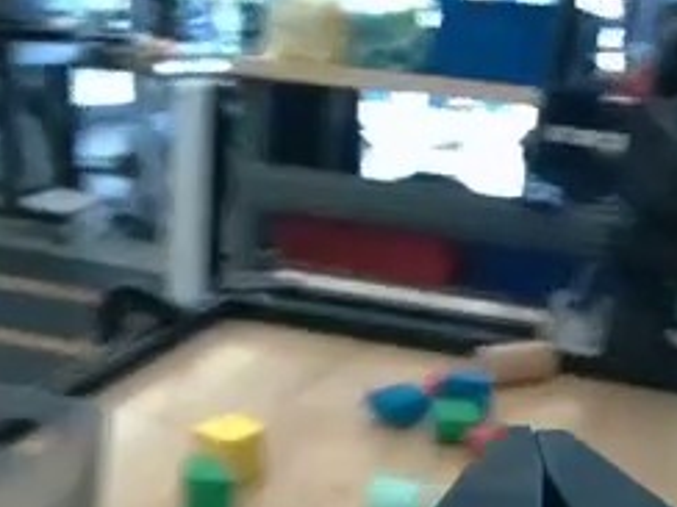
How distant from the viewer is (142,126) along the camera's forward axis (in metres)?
3.941

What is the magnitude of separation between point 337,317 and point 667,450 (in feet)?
1.032

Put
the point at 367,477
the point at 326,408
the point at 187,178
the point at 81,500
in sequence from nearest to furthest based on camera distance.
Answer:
the point at 81,500 → the point at 367,477 → the point at 326,408 → the point at 187,178

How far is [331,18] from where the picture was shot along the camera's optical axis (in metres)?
2.920

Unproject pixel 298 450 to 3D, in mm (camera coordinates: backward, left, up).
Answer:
(-559, 24, -123)

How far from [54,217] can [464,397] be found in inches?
144.19

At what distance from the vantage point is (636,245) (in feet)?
2.281

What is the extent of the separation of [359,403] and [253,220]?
8.857 ft

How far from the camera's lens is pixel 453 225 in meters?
3.027

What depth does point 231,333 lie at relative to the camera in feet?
2.501

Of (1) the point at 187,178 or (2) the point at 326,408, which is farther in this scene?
(1) the point at 187,178

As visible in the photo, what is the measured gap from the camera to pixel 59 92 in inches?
155.20

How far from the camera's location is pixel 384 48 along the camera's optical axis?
2882 millimetres

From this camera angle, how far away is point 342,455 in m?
0.554

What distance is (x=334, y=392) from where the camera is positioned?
65.5 cm

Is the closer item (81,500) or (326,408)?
(81,500)

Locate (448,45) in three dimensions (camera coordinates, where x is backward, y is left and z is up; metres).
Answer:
(-2.692, -0.332, 0.611)

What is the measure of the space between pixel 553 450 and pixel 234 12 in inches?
146.00

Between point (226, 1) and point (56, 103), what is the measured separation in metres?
0.872

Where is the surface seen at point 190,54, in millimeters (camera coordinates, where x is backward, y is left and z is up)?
(-3526, 538, 740)

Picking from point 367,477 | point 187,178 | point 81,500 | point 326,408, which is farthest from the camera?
point 187,178

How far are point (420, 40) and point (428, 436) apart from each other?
2296 mm
